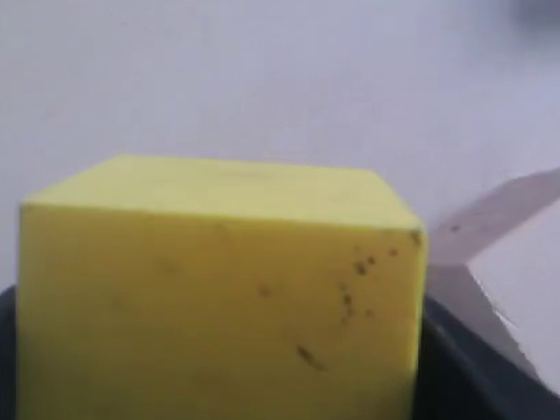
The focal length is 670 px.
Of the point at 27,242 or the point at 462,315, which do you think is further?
the point at 462,315

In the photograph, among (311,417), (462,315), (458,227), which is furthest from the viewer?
(458,227)

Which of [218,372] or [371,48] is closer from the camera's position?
[218,372]

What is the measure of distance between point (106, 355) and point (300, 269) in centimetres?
2.9

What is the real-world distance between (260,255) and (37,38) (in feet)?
0.804

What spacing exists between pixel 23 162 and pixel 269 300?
0.748ft

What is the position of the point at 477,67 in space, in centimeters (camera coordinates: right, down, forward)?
(9.6, -7.0, 33.5)

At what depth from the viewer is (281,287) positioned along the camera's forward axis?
0.090 metres

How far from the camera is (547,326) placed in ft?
0.802

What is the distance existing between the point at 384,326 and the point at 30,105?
242mm

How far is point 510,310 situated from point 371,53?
141mm

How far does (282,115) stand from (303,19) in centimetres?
4.8

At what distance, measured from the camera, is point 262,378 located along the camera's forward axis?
9.3 cm

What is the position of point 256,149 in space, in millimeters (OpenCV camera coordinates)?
(-11, -28, 309)

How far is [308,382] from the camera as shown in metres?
0.093

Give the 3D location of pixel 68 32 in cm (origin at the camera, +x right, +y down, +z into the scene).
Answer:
(-9.7, -8.1, 29.6)

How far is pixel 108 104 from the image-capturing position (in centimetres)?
29.7

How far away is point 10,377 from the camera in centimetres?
9.2

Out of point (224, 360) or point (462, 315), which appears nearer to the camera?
point (224, 360)

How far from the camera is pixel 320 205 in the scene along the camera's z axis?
0.105 metres

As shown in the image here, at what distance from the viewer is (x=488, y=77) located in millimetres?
335

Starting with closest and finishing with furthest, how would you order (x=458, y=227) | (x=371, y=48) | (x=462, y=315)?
(x=462, y=315) → (x=458, y=227) → (x=371, y=48)

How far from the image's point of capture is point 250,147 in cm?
30.8
